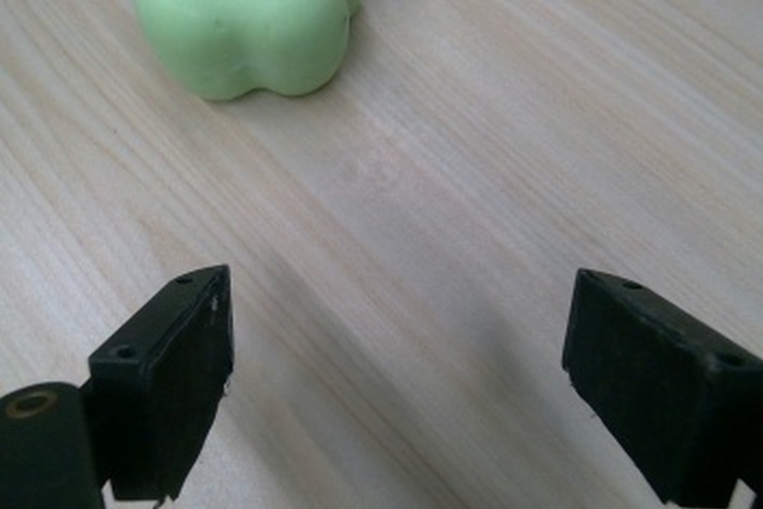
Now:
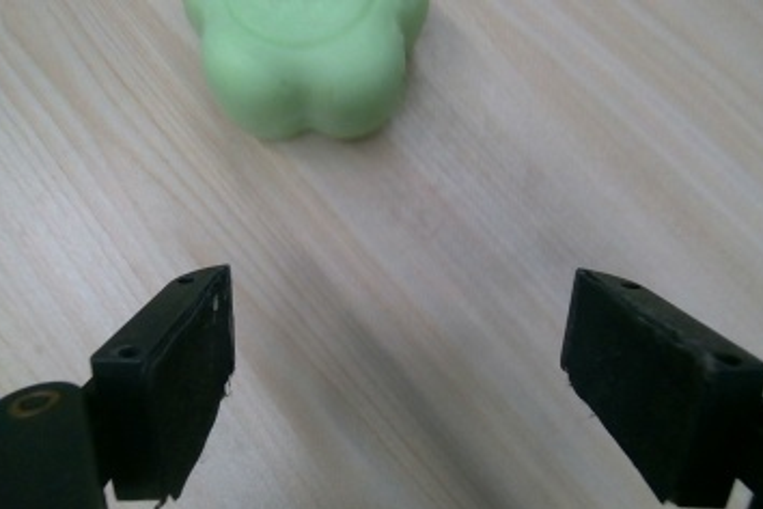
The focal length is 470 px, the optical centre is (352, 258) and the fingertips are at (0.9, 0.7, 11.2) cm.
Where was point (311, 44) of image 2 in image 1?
out of view
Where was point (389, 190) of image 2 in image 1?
[343, 145]
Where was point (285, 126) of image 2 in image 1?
[229, 78]
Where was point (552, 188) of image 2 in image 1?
[516, 133]
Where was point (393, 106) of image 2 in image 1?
[340, 56]
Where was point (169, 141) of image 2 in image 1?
[117, 111]
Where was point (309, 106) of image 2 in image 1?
[249, 52]
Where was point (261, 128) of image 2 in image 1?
[206, 84]
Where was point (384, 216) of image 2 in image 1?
[340, 171]
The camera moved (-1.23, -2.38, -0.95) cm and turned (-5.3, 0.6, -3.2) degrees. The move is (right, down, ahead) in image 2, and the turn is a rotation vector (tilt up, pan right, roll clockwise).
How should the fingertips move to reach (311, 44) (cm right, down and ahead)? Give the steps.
Same point in image 1: out of view, so can't triangulate
Depth ≈ 10.9 cm
Right of the camera = (x - centre x) * depth / focal length = (311 - 352) * 10.9 / 470 = -1.0 cm
Down from the camera = (y - centre y) * depth / focal length = (44 - 258) * 10.9 / 470 = -5.0 cm
From the fingertips = (right, down, depth) - fingertips = (-1.0, -5.0, 10.9) - (0.9, 0.7, 11.2) = (-1.9, -5.7, -0.3) cm
Between the fingers? no
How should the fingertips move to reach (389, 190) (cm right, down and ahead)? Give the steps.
Same point in image 1: (343, 145)
Lens distortion: small
With the camera's turn undone = (343, 145) rotated by (5.3, -0.6, 3.2) degrees = (345, 97)
Disparity in y = 97 - 190 = -93 px
Pixels from centre = 97 - 258 = -161 px
Depth = (focal length * move down - pixels from centre * move ahead) / disparity = (470 * (-2.38) - (-161) * (-0.95)) / (-93) = (-1118.6 - 152.95) / (-93) = -1271.55 / (-93) = 13.7 cm
Right of the camera = (x - centre x) * depth / focal length = (389 - 352) * 13.7 / 470 = 1.1 cm
Down from the camera = (y - centre y) * depth / focal length = (190 - 258) * 13.7 / 470 = -2.0 cm
From the fingertips = (right, down, depth) - fingertips = (1.1, -2.0, 13.7) - (0.9, 0.7, 11.2) = (0.2, -2.7, 2.5) cm
Between the fingers? no
